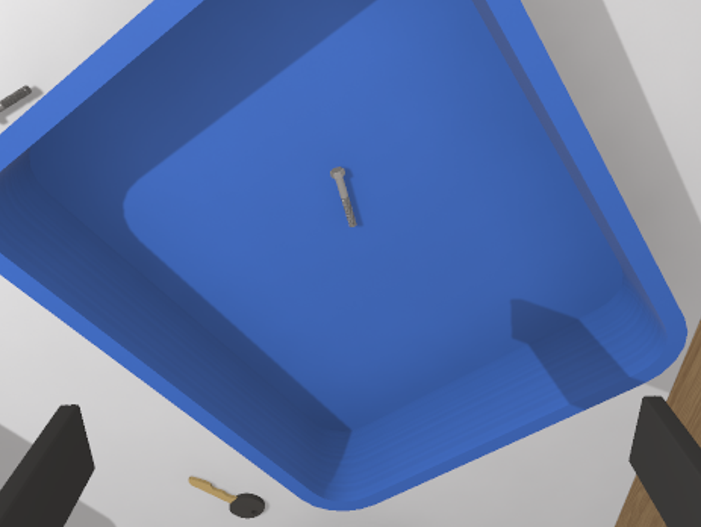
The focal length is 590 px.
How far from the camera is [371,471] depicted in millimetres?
273

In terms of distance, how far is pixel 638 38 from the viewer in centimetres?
19.2

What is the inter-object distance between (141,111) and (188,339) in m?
0.09

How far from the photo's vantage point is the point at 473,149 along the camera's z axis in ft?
0.69

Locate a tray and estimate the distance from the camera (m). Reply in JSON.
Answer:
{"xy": [259, 236], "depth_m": 0.229}

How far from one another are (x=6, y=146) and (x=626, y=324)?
0.23 meters

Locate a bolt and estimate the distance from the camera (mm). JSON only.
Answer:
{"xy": [344, 194], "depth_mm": 215}

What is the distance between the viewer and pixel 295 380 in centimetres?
27.6

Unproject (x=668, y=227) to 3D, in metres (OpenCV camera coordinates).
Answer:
(0.129, -0.015, 0.237)

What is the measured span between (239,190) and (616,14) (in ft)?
0.47

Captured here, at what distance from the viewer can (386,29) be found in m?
0.18

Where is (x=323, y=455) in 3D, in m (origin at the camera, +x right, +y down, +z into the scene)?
(-0.013, 0.091, 0.283)

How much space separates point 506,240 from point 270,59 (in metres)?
0.11

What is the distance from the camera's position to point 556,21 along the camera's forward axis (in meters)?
0.19

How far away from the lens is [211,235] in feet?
0.75

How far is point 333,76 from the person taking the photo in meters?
0.19

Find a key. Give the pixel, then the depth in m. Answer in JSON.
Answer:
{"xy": [236, 502], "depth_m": 0.329}
